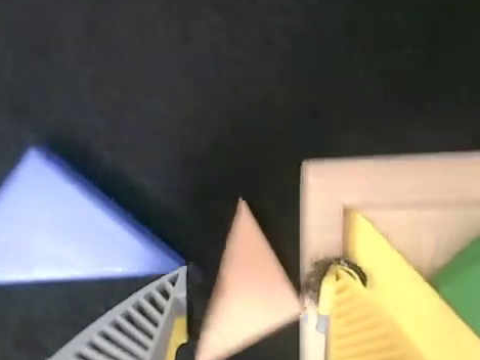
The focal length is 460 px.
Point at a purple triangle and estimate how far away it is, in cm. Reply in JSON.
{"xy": [53, 227], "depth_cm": 11.5}
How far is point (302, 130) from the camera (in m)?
0.111
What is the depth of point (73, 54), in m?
0.105
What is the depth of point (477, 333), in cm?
12.8
